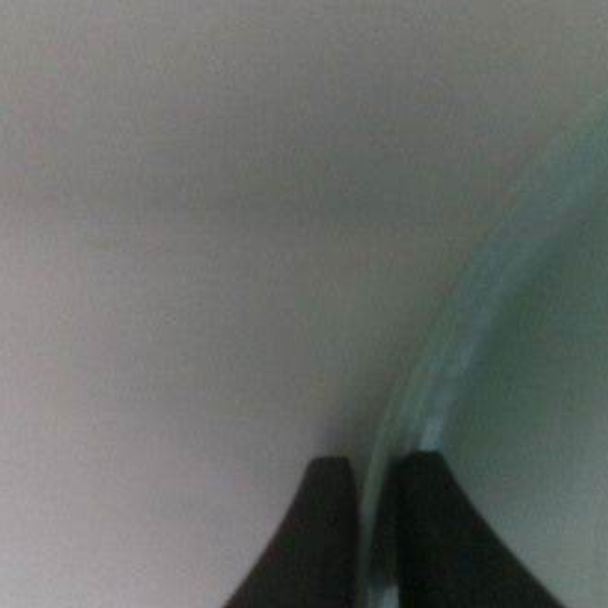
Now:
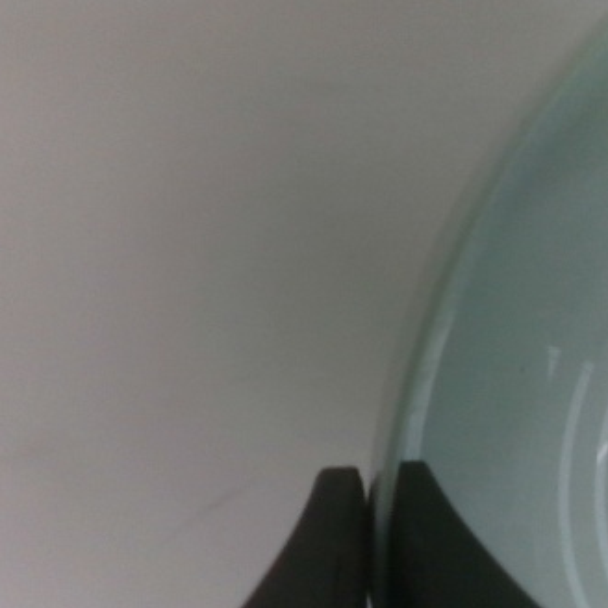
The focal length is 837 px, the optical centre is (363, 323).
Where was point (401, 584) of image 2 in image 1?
on the gripper
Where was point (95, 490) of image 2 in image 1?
out of view
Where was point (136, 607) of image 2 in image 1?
out of view
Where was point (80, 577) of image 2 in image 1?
out of view
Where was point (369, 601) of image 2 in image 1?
on the gripper
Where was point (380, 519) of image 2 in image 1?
on the gripper
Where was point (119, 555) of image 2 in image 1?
out of view
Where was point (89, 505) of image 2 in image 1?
out of view
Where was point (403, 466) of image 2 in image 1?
on the gripper
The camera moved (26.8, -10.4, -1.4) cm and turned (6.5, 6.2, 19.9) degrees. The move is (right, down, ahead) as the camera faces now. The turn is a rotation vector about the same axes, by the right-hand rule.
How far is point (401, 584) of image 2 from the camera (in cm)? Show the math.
Same point in image 1: it moves with the camera, so can't triangulate
Depth by eye ≈ 9.3 cm
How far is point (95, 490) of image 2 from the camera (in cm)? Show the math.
Same point in image 1: out of view, so can't triangulate
Depth by eye ≈ 18.8 cm
